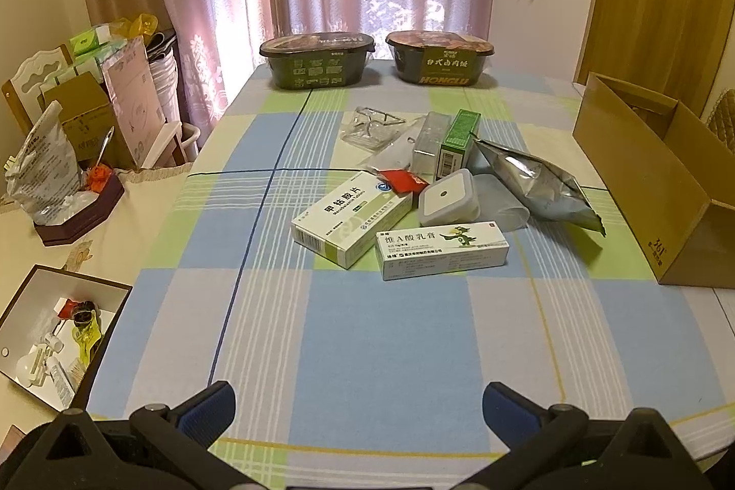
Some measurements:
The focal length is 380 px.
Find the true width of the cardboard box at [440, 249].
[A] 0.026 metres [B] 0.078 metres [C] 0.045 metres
[C]
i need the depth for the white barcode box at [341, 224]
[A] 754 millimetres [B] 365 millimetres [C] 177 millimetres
[B]
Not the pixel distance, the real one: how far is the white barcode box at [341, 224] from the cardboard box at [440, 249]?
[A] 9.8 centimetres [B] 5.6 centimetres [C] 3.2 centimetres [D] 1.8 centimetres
[A]
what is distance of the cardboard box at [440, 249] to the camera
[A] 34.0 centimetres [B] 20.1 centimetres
[A]
